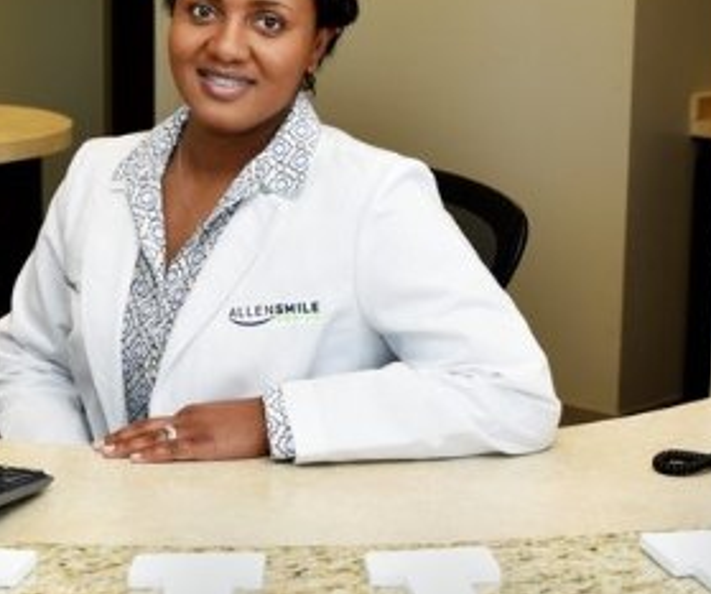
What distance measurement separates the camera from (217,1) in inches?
105

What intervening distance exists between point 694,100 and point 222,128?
2453 millimetres

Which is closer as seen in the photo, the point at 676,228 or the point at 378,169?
the point at 378,169

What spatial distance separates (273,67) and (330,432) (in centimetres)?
58

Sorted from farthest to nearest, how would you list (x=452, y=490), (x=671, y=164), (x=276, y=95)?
1. (x=671, y=164)
2. (x=276, y=95)
3. (x=452, y=490)

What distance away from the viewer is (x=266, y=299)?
2.48 m

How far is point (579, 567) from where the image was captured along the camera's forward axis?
4.72 feet

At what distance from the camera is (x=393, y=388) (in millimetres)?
2296

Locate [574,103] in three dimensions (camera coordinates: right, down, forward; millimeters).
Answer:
(511, -453, 4761)

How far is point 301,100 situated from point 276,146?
136 millimetres

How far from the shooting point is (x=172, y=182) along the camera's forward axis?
2.64 meters

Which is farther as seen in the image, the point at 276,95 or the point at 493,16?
the point at 493,16

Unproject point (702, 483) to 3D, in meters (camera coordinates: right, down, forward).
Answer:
(0.38, 0.20, 2.26)

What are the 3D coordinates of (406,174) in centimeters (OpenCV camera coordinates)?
(6, -15, 250)

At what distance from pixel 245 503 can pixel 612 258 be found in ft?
9.06

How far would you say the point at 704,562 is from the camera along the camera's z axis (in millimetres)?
1438

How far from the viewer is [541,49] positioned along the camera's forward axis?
480cm

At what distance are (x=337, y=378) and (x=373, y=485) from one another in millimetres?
153

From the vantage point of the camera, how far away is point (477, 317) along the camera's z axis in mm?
2379

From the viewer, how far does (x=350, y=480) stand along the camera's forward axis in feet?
7.27

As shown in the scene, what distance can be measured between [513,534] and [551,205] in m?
2.86

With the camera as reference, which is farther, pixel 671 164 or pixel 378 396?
pixel 671 164

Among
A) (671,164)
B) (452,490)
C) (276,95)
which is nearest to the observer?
(452,490)
